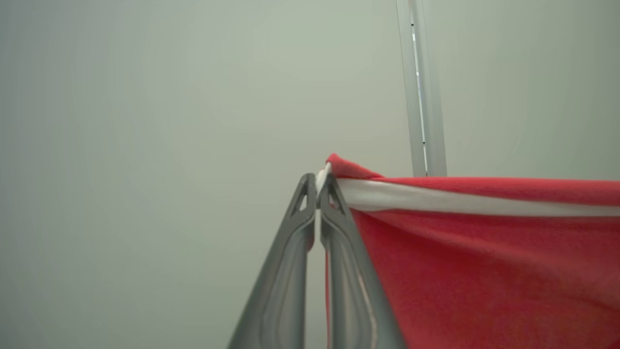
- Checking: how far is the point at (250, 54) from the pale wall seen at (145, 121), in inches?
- It's about 9.9 in.
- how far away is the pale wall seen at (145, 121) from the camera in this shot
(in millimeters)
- It's roughly 468 mm from the lens.
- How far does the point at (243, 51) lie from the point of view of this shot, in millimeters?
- About 487 mm from the camera.
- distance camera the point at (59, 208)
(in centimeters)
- The depth is 45.8 cm.
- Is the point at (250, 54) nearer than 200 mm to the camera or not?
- No
